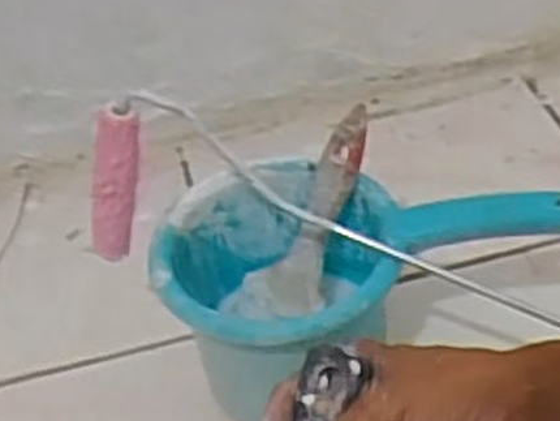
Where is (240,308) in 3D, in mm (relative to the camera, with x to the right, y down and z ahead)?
(-26, 64, 676)

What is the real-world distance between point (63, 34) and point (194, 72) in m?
0.118

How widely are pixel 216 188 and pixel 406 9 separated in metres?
0.332

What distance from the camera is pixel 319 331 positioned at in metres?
0.552

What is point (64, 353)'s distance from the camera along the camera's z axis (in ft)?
2.392

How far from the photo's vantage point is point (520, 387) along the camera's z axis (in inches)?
16.47

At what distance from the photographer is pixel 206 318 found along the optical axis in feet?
1.853

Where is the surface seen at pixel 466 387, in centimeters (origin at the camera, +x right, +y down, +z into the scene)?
(7.8, 7.3, 42.2)

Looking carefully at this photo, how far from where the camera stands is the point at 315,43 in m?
0.897

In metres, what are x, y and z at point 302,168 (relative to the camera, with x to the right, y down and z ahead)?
(0.014, -0.025, 0.652)

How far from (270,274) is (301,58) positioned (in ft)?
0.982

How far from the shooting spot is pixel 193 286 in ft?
2.208

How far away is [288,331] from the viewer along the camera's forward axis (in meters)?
0.552

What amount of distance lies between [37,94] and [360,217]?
34.8 cm

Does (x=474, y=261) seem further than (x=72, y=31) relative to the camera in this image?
No

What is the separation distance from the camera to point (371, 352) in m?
0.463

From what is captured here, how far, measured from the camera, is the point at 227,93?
91.5 cm

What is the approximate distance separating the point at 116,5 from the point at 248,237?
0.246m

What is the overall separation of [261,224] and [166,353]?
0.111 m
